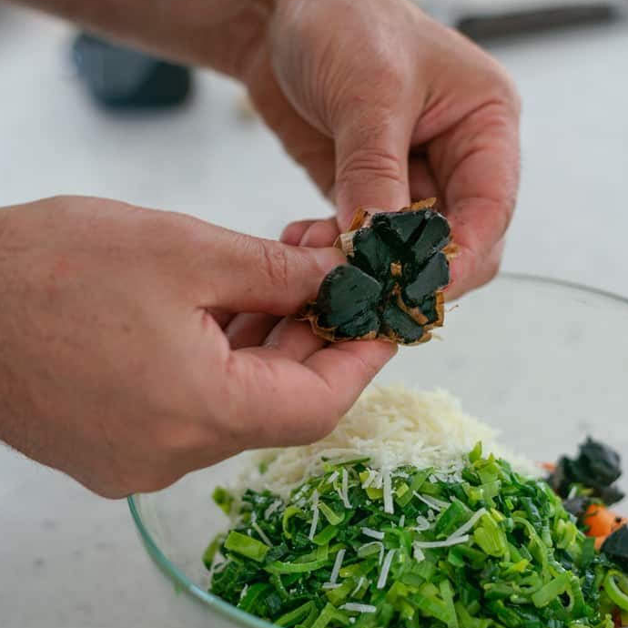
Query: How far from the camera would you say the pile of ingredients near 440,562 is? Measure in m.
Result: Depth: 0.578m.
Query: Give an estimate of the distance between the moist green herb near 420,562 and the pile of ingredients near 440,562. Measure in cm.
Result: Approximately 0.8cm.
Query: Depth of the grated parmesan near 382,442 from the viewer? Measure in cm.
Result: It's roughly 61.3cm from the lens.
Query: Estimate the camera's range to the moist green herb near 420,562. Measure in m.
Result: Depth: 0.575m.
